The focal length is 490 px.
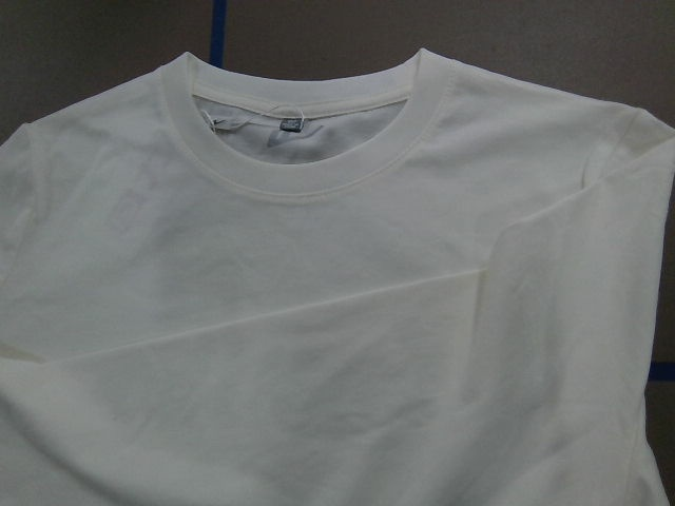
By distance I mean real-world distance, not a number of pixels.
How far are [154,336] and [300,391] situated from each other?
0.101 m

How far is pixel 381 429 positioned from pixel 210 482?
0.103 metres

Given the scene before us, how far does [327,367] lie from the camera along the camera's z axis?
287 mm

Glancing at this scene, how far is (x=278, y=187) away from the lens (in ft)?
1.047

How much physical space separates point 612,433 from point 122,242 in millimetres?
315

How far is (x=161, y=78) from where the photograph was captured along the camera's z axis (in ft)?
1.150

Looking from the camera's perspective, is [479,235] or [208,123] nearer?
[479,235]

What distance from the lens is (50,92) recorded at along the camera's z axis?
1.203 ft

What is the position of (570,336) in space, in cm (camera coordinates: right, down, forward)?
(12.8, 4.7, 27.0)

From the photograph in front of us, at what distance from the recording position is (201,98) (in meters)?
0.342

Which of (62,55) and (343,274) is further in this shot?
(62,55)

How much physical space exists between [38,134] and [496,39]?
13.02 inches

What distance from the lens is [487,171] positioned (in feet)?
0.979

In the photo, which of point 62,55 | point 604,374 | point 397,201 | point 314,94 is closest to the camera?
point 604,374

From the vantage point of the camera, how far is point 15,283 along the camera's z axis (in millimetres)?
334

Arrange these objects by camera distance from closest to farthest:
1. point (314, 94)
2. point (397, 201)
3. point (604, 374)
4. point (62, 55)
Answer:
point (604, 374) → point (397, 201) → point (314, 94) → point (62, 55)

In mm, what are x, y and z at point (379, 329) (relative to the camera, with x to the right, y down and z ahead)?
(24, 46, 288)

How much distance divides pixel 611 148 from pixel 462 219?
0.316ft

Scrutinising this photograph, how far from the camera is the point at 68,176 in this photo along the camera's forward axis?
0.347 m

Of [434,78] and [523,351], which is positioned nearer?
[523,351]

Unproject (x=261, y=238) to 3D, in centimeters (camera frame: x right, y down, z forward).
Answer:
(-5.0, -0.8, 31.3)

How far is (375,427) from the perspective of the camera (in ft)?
0.898

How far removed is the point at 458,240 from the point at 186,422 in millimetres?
196
